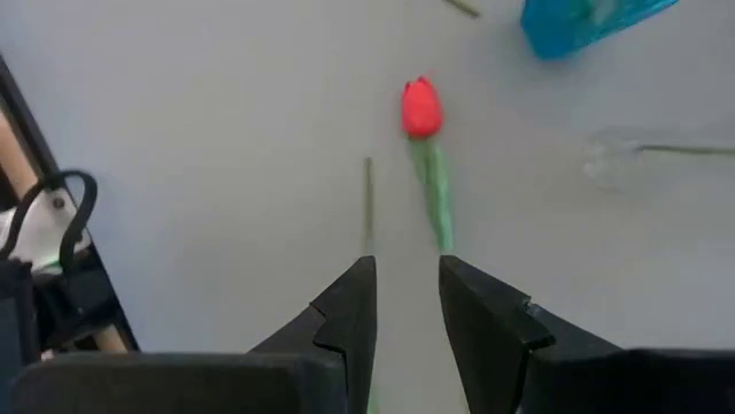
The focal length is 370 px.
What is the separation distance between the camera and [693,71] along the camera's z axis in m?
0.335

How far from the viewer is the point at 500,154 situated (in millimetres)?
334

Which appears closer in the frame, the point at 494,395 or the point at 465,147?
the point at 494,395

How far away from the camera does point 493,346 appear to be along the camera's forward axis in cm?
6.7

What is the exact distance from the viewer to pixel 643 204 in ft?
1.120

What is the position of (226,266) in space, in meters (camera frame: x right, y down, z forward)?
(-0.126, 0.049, 0.326)

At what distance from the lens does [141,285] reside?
31.6cm

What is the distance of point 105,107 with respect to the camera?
0.309m

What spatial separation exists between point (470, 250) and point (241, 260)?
0.204 meters

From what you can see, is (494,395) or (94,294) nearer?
(494,395)

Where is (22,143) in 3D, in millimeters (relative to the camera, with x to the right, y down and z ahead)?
(-282, -55, 298)

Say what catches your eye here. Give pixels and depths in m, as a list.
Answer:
- red tulip (422, 108): 0.303 m

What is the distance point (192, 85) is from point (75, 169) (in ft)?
0.392

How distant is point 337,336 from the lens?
0.203ft

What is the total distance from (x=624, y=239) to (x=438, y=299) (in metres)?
0.182

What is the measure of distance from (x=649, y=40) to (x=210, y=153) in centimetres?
40.4

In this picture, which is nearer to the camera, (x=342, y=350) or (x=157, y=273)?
(x=342, y=350)

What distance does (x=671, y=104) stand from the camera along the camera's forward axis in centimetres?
33.7
